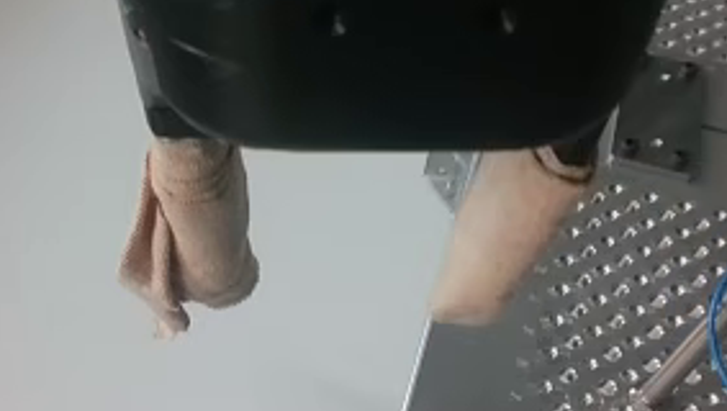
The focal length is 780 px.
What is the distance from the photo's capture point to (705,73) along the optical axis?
546 mm

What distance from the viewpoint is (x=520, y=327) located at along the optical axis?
423 millimetres

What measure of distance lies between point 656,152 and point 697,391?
0.507 ft

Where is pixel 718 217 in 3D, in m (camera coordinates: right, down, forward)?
(0.209, 0.007, 0.479)

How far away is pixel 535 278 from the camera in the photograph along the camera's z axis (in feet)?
1.449

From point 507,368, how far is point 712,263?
0.462 feet

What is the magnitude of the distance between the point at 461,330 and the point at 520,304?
37 millimetres

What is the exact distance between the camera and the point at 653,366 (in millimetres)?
418

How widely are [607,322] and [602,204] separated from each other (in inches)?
3.13

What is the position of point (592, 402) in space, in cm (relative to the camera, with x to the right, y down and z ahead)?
(11.6, 10.0, 40.4)

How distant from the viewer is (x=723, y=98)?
53.3 cm

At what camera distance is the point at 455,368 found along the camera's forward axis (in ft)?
1.332

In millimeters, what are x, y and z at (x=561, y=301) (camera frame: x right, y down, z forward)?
(108, 53, 434)

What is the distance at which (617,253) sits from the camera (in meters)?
0.456

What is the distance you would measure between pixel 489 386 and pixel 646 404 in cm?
7.6

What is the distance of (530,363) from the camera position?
411 millimetres

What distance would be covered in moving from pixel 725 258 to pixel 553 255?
9.7cm

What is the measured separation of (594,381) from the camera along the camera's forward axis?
0.407 m
